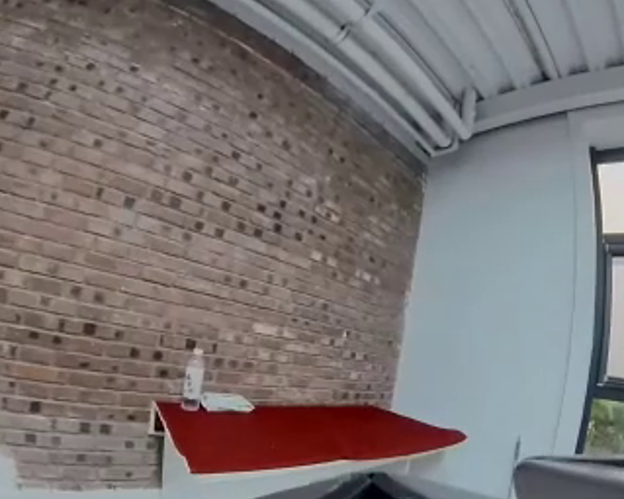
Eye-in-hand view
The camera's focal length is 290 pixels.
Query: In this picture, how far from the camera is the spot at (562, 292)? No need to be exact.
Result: 1153 mm
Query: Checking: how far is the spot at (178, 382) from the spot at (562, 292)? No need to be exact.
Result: 1804 mm
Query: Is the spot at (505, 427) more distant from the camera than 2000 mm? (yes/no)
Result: no
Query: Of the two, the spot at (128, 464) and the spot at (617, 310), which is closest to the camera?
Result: the spot at (128, 464)
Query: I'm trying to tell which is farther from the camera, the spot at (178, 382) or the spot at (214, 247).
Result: the spot at (214, 247)
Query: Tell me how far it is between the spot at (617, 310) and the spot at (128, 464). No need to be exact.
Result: 2480 mm
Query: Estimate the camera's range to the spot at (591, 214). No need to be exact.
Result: 1164 mm
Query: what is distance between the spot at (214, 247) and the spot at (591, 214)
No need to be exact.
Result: 1827 mm
